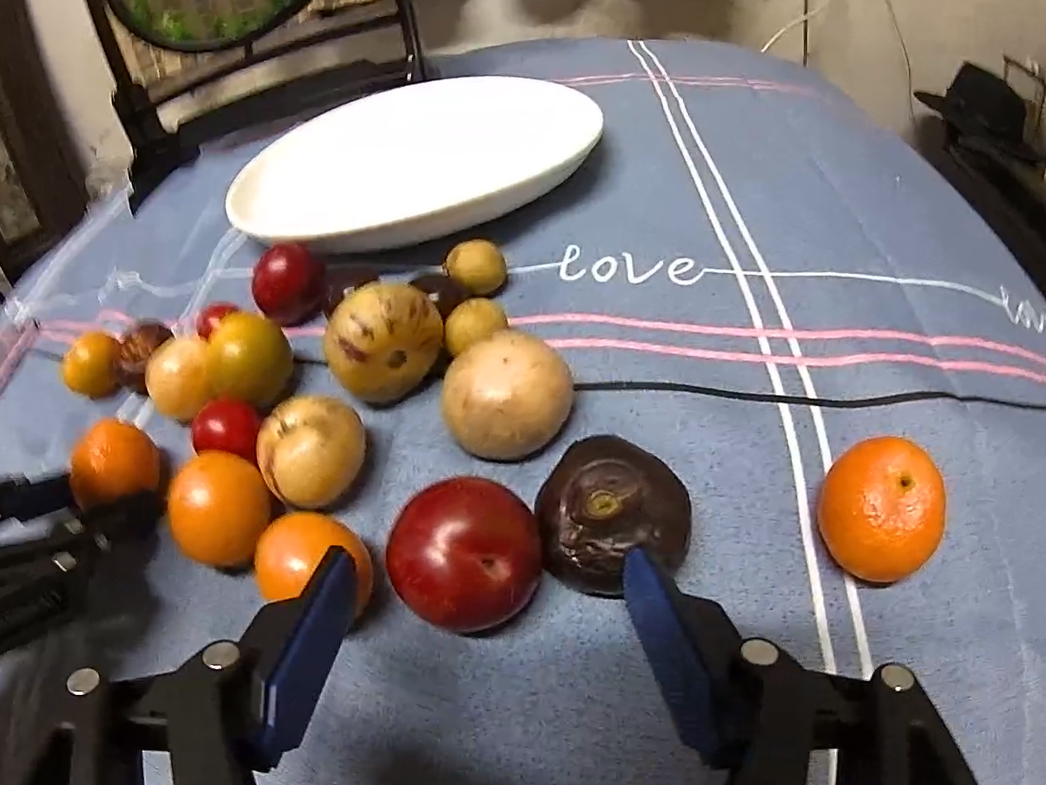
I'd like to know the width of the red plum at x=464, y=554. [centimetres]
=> 4.0
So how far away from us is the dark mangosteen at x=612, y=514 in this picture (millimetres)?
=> 130
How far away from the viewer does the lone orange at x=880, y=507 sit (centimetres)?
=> 10.9
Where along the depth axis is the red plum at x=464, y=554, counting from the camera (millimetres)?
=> 119
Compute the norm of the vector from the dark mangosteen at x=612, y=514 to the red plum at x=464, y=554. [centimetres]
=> 4.1
